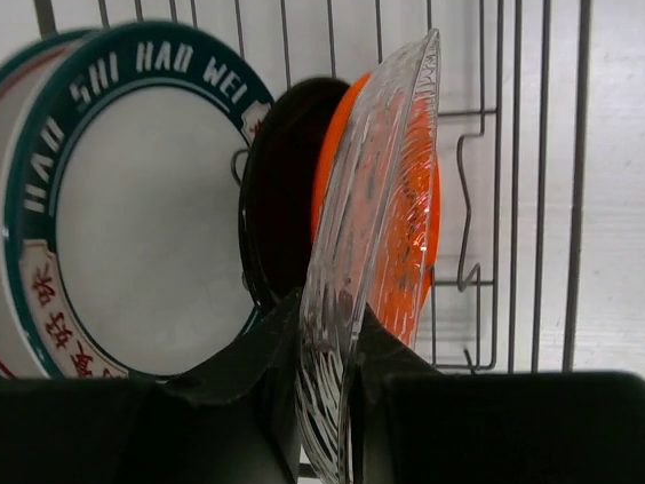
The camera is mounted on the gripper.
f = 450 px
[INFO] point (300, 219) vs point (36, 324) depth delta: 2.1 inches
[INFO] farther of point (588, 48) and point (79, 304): Point (588, 48)
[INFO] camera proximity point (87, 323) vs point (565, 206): Point (87, 323)
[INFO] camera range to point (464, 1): 11.0 inches
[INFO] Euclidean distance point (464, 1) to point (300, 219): 7.2 inches
